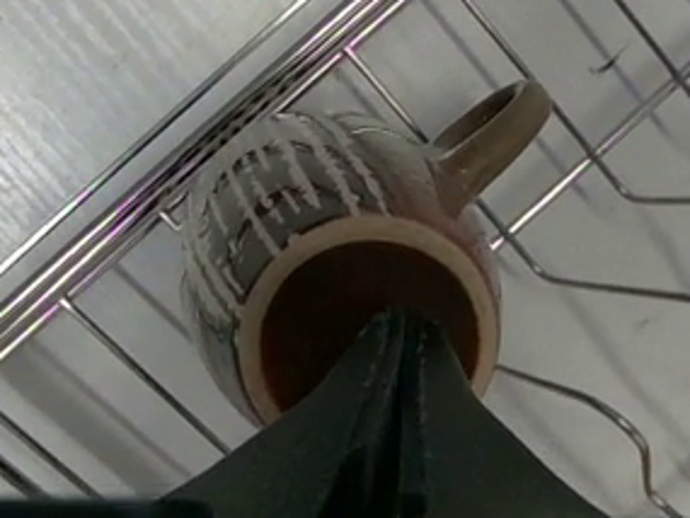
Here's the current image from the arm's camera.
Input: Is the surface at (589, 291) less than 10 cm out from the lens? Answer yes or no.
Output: no
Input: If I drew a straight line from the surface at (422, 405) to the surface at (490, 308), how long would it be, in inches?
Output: ~2.3 in
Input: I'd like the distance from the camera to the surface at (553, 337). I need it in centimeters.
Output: 27.9 cm.
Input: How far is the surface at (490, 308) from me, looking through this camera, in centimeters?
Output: 15.9 cm or so.
